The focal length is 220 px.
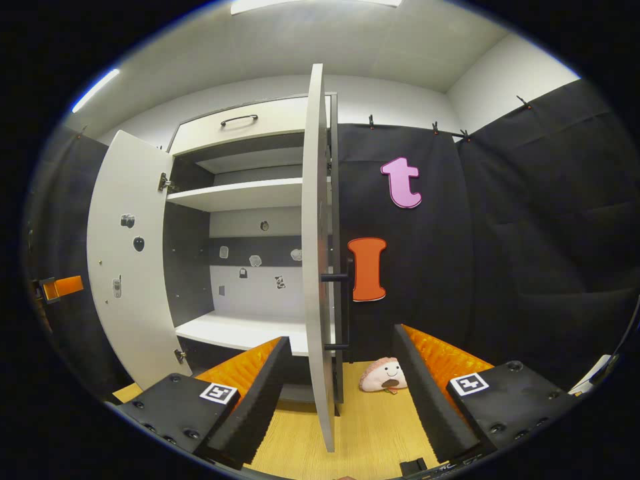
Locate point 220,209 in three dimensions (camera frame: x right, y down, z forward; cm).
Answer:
(-32.5, -11.2, 63.8)

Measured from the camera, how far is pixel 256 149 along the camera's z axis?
19.49 inches

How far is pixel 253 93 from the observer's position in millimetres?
1256

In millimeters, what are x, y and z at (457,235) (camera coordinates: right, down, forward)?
(514, -25, 690)

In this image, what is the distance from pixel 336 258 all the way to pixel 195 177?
1.699ft

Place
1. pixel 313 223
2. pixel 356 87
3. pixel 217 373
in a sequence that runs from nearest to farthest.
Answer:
pixel 217 373
pixel 313 223
pixel 356 87

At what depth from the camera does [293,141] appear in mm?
466

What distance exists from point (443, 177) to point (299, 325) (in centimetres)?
79.7

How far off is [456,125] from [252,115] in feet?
4.21

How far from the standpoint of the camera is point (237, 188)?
0.43 meters

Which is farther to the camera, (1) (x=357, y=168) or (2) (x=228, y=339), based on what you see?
(1) (x=357, y=168)

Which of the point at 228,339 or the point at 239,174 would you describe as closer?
the point at 228,339

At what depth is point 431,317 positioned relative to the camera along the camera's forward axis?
2.227ft

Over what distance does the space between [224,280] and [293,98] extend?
26.26 inches

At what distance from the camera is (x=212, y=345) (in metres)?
0.49

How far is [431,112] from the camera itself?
1024 mm

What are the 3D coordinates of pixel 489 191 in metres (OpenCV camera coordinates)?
(0.629, -0.218, 0.602)

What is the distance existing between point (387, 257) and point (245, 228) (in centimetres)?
49.4

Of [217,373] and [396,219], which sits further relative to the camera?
[396,219]

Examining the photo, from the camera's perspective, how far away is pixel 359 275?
0.74 m

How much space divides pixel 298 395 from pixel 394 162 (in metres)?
0.97

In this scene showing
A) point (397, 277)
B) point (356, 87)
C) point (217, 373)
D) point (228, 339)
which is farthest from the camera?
point (356, 87)

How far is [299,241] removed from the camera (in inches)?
25.70
